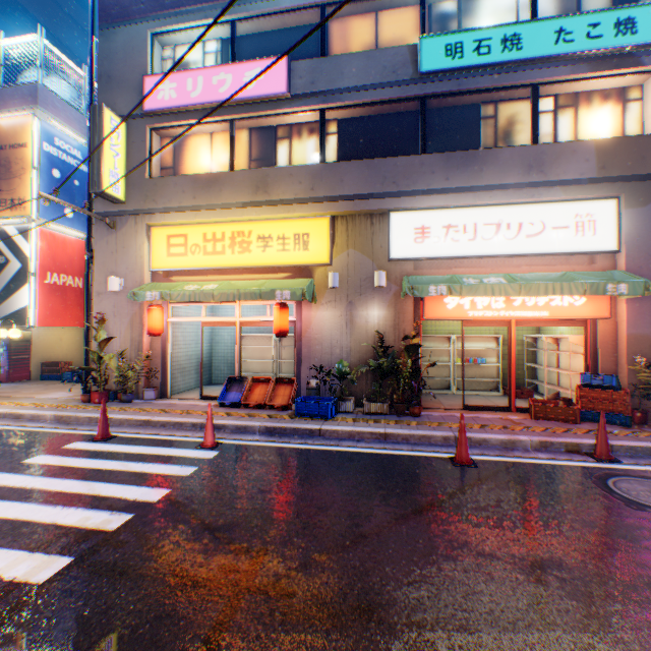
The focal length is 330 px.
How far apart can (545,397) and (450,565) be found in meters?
8.45

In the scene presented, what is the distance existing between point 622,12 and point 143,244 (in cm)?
1379

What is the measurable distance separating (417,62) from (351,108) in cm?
201

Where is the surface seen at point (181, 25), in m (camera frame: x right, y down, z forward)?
(-4.38, -9.12, 9.91)

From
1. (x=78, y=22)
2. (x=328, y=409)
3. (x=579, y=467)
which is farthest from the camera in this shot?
(x=78, y=22)

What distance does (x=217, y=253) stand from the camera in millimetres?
9672

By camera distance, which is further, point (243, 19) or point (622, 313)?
point (243, 19)

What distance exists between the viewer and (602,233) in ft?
26.1

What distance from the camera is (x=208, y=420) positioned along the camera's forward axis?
6.48 meters

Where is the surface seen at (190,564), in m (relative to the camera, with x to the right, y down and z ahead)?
(-1.32, 2.33, 3.18)

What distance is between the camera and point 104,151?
9297 mm

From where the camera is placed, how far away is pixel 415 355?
8523mm

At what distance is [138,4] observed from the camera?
10141 mm

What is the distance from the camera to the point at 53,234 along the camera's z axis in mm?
14578

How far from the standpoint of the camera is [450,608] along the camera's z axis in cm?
267

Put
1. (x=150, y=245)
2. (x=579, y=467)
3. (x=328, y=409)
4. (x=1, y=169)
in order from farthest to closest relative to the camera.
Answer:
(x=1, y=169) → (x=150, y=245) → (x=328, y=409) → (x=579, y=467)

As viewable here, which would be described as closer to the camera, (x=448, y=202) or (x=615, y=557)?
(x=615, y=557)

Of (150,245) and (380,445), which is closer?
(380,445)

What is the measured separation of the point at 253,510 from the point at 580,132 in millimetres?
11475

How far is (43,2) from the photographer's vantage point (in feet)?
72.0

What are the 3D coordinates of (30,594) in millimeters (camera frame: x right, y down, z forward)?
(-2550, 2321, 2809)

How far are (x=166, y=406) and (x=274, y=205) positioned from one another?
20.9ft

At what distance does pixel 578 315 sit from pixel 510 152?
175 inches
